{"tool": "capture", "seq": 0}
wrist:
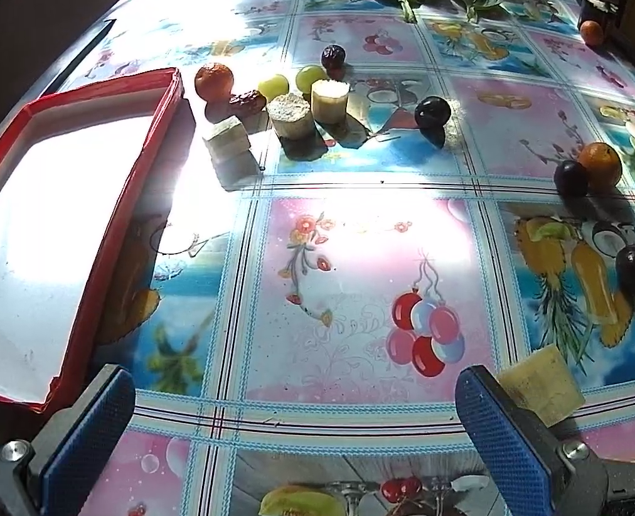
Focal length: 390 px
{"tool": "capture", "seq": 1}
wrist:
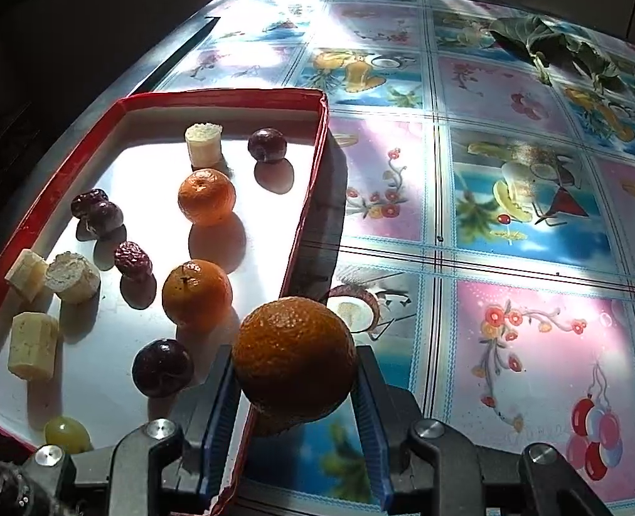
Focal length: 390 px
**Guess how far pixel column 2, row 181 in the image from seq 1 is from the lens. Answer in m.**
1.032 m.

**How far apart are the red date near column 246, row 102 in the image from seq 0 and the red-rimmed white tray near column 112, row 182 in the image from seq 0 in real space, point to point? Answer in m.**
0.122 m.

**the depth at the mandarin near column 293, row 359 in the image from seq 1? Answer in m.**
0.100 m.

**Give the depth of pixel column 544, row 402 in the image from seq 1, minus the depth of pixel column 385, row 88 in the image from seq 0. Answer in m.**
-0.140 m.

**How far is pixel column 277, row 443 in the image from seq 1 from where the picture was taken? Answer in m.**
0.166 m.

